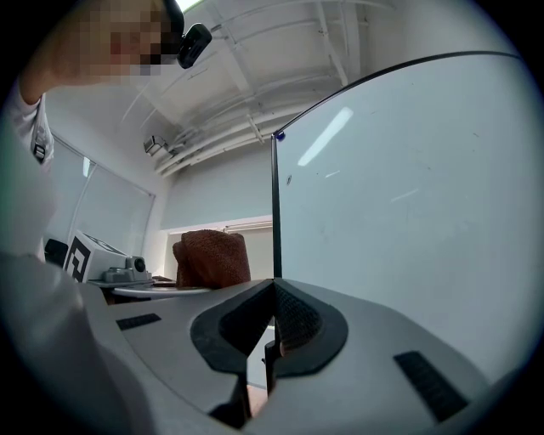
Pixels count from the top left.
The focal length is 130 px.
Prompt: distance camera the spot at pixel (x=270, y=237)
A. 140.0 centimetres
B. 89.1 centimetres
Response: A. 140.0 centimetres

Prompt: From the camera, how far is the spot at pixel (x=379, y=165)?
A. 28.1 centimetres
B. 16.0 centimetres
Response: B. 16.0 centimetres

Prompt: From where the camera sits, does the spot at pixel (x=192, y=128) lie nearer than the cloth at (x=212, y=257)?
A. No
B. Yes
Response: A. No

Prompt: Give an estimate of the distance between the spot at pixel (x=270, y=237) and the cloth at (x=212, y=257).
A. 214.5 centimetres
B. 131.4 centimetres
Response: B. 131.4 centimetres

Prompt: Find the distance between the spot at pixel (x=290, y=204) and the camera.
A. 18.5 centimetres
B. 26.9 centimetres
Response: B. 26.9 centimetres

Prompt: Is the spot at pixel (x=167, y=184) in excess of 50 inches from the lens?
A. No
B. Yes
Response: B. Yes

